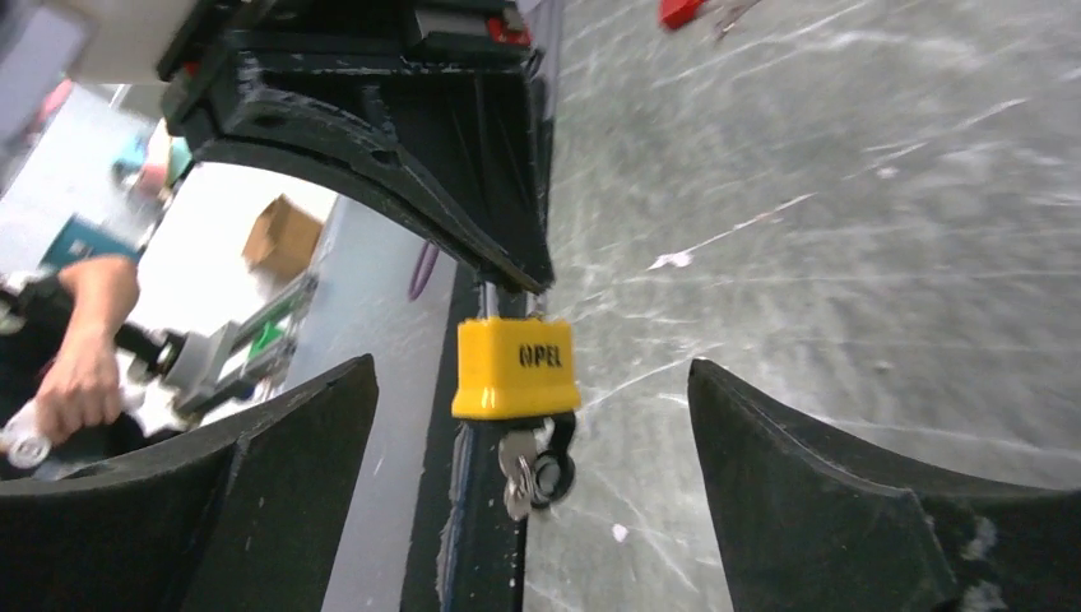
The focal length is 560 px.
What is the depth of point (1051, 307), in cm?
22.0
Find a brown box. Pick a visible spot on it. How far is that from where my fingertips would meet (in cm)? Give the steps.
Where the fingertips would meet: pixel (529, 373), depth ≈ 14.9 cm
Brown box: pixel (283, 236), depth ≈ 269.0 cm
Ahead = object depth − fingertip depth = 269.0 − 14.9 = 254.1 cm
Right of the fingertips ≈ -129.8 cm
Down from the fingertips ≈ -34.5 cm
Total distance = √(ahead² + right² + down²) = √(254.1² + (-129.8)² + (-34.5)²) = 287.4 cm
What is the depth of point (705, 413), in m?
0.132
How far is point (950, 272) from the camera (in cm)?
25.2
